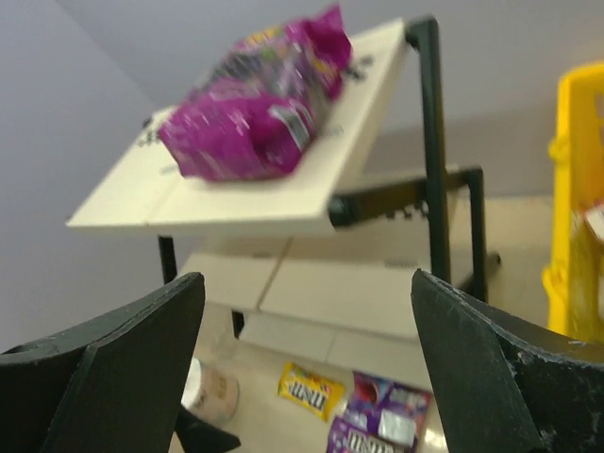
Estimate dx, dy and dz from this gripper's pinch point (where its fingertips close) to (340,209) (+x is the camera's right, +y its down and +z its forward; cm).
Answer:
(2.2, -3.3, 9.8)

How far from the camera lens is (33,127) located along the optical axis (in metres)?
0.687

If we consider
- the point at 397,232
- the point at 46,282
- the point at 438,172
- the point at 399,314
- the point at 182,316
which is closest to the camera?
the point at 182,316

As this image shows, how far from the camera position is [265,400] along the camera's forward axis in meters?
0.699

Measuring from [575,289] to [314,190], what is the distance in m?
0.276

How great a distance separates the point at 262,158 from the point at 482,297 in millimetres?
351

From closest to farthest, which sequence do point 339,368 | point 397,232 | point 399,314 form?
point 399,314
point 397,232
point 339,368

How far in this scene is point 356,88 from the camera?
0.326 metres

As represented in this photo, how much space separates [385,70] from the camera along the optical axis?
0.320 meters

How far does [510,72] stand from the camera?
50.8 cm

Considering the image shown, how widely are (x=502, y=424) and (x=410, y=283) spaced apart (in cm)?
35.0

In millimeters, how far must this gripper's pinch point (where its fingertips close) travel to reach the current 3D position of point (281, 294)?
371

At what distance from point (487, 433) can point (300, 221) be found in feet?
0.622

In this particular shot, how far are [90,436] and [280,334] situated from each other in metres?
0.688

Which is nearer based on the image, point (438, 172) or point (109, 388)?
point (109, 388)

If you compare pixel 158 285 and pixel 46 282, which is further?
pixel 158 285

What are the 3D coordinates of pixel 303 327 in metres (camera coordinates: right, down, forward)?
(-0.012, 0.184, 0.724)

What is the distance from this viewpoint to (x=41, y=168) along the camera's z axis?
69.8 centimetres

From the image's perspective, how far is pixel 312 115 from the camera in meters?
0.294

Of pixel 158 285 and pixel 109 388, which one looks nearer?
pixel 109 388

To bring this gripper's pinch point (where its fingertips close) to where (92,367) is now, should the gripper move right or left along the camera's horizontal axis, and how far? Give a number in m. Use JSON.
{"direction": "left", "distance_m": 0.042}

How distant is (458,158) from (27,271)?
0.818m

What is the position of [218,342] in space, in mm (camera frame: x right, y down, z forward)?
(-211, 254, 859)

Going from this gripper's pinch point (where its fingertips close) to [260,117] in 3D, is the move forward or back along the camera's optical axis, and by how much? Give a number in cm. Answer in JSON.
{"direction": "forward", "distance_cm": 12.0}

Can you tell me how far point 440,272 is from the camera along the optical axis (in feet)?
1.202

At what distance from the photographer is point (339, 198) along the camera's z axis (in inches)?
9.93

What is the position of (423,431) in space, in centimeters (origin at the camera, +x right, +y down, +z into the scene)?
(16.4, 28.8, 53.1)
